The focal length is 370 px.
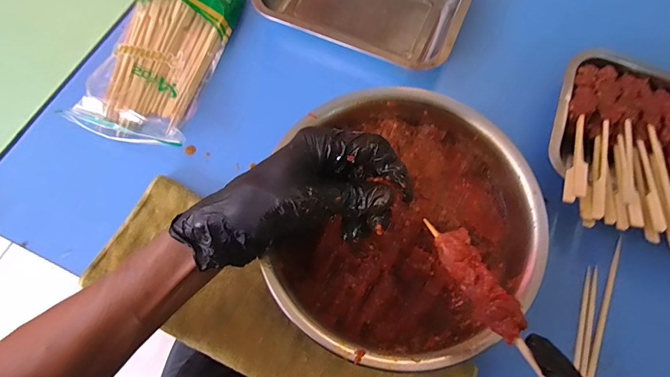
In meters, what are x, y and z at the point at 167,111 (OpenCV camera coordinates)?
(-0.197, -0.090, 0.440)

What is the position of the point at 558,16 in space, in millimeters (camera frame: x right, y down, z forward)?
(451, -347, 727)

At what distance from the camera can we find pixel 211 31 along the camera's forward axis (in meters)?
0.475

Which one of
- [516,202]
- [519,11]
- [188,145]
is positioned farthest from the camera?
[519,11]

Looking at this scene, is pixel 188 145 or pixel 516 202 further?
pixel 188 145

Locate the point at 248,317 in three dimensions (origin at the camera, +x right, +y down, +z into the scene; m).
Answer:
(-0.084, 0.126, 0.363)

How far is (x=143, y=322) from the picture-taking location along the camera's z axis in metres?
0.279

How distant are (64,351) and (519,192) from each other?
1.220ft

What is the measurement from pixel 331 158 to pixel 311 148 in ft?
0.053

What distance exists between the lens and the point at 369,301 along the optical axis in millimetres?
340

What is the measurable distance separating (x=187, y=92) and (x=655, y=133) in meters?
0.532

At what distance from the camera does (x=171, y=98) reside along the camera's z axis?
443 mm

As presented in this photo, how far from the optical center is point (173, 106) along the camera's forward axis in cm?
44.2

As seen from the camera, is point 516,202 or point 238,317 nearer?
point 516,202

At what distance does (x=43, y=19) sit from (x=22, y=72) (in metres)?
0.232

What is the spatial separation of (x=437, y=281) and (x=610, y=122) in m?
0.257

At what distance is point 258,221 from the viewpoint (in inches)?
9.67

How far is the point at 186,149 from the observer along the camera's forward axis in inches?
17.02

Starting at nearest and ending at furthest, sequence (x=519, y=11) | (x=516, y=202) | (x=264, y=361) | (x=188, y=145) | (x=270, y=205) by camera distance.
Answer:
(x=270, y=205), (x=516, y=202), (x=264, y=361), (x=188, y=145), (x=519, y=11)

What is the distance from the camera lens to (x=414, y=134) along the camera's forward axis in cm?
36.1

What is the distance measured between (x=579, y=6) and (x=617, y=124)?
461mm

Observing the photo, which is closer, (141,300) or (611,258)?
(141,300)

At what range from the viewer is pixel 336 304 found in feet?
1.071
